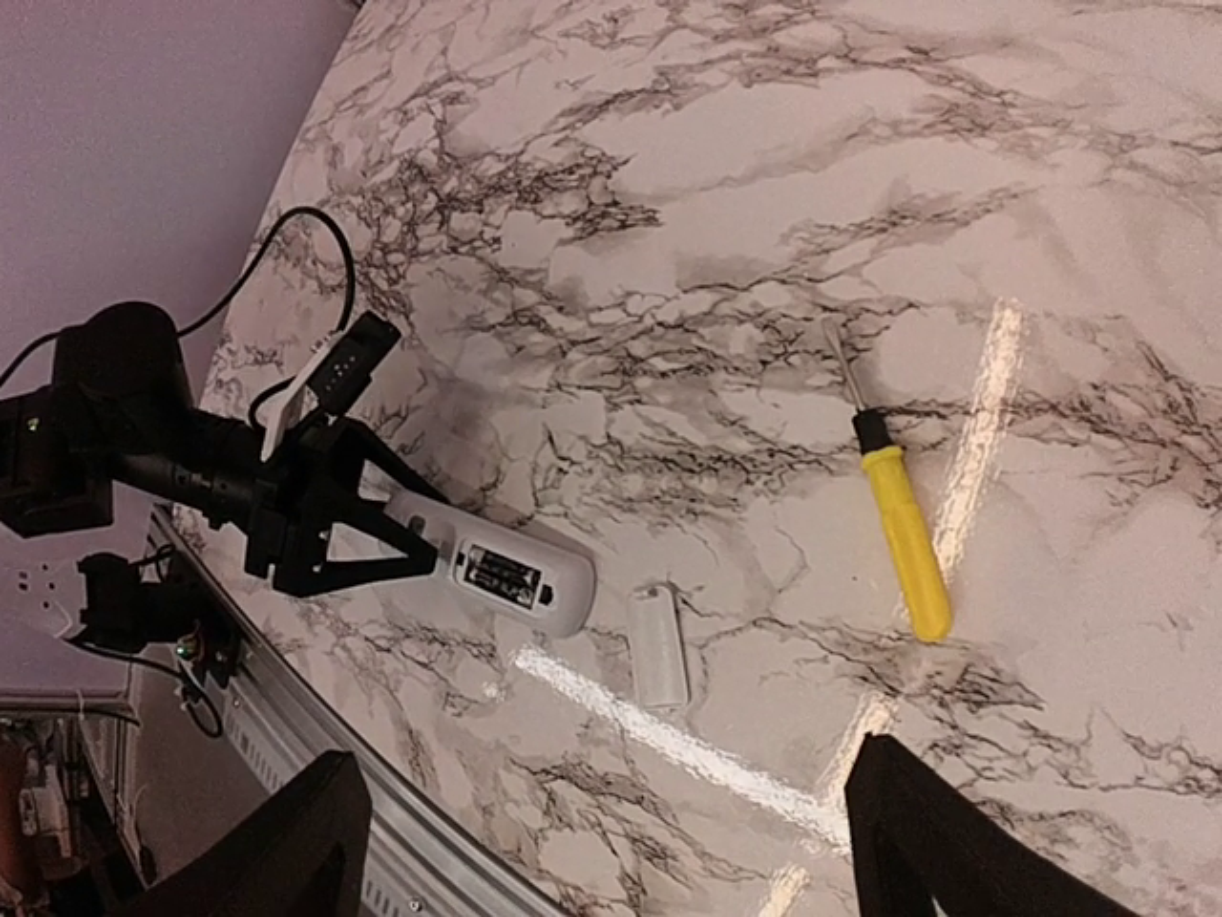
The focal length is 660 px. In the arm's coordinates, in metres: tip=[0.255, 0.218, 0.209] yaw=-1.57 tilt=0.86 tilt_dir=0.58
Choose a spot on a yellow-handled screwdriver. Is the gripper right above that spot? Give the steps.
Yellow-handled screwdriver: at (919, 572)
Spot straight below the gripper: (856, 659)
Gap right in the image ≈ 0.031 m
Gap up in the image ≈ 0.036 m
Image right, in the arm's axes = (cos(yaw), sin(yaw)) = (cos(-1.57), sin(-1.57)) = (0.001, -1.000)
Image up, in the arm's axes = (-sin(yaw), cos(yaw)) = (1.000, 0.001)
Move = gap right × image right + gap up × image up = 0.031 × (0.001, -1.000) + 0.036 × (1.000, 0.001) = (0.036, -0.031) m
Target = tip + move = (0.255, 0.218) + (0.036, -0.031) = (0.291, 0.187) m
Distance to move = √(0.036² + (-0.031)²) = 0.048 m
Lined up (within 0.02 m)? 0.048 ≥ 0.02, so no
